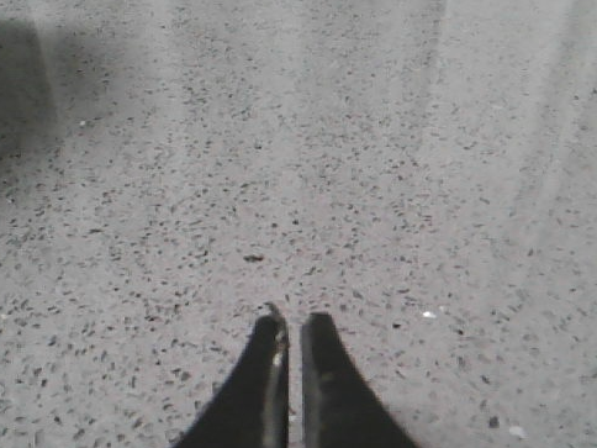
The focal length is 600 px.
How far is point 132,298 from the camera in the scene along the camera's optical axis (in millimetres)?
178

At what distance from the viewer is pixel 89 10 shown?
0.353m

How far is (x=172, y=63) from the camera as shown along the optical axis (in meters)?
0.300

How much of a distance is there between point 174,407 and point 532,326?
0.329 ft

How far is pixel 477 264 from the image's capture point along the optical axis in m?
0.193

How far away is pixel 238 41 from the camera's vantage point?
32.4cm

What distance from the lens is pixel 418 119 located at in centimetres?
26.3

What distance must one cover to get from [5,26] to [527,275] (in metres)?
0.300

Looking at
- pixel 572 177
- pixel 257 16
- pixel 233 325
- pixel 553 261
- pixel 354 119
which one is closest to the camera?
pixel 233 325

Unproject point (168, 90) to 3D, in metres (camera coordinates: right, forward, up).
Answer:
(-0.061, 0.278, 0.062)

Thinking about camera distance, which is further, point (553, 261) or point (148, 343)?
point (553, 261)

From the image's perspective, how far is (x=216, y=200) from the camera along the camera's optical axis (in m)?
0.215

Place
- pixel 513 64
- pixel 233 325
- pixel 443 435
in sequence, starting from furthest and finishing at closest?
pixel 513 64 → pixel 233 325 → pixel 443 435

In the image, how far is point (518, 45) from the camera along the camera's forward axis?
327mm

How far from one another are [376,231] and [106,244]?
0.292ft

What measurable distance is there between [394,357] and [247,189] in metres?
0.086

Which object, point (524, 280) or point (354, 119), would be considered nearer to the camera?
point (524, 280)

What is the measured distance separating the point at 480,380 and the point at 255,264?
0.073 metres

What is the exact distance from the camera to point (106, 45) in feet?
1.036

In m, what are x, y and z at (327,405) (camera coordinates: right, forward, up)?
(0.004, 0.082, -0.024)

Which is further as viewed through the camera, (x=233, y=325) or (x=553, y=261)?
(x=553, y=261)

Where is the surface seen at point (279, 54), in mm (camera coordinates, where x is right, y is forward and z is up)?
(-10, 311, 88)

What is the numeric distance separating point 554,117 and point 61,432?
8.96 inches
